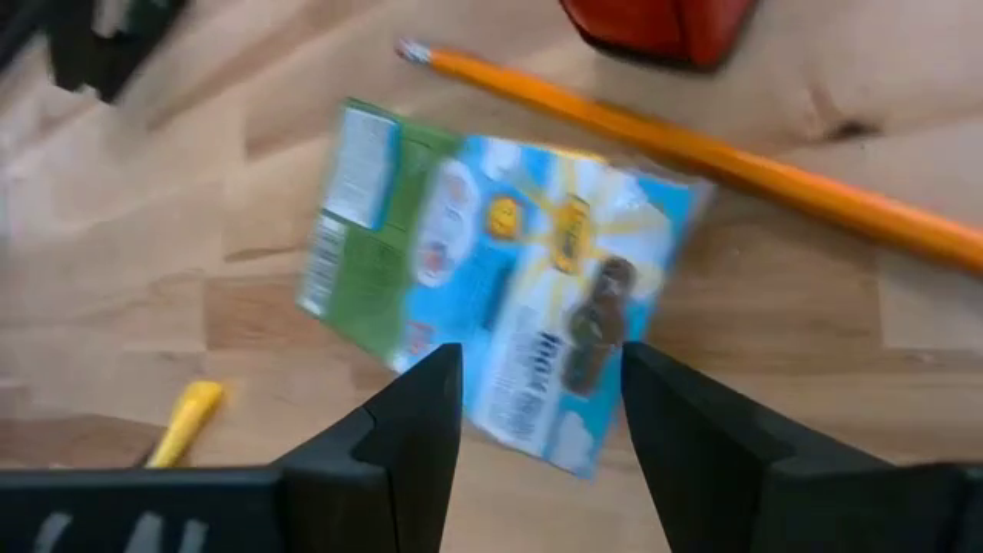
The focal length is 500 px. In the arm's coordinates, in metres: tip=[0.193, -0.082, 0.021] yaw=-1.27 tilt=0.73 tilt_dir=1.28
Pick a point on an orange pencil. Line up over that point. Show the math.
Orange pencil: at (906, 228)
Going straight down, the gripper lands at: (568, 356)
Gap right in the picture: about 0.063 m
Gap up in the picture: about 0.029 m
Picture right, in the arm's axes = (cos(yaw), sin(yaw)) = (cos(-1.27), sin(-1.27)) = (0.296, -0.955)
Picture up, in the arm's axes = (-sin(yaw), cos(yaw)) = (0.955, 0.296)
Move = gap right * picture right + gap up * picture up = 0.063 * (0.296, -0.955) + 0.029 * (0.955, 0.296) = (0.046, -0.052) m
Goal = tip + move = (0.193, -0.082) + (0.046, -0.052) = (0.239, -0.134) m
Distance to move = sqrt(0.046^2 + (-0.052)^2) = 0.069 m
Already lined up (within 0.02 m)? 0.069 >= 0.02, so no
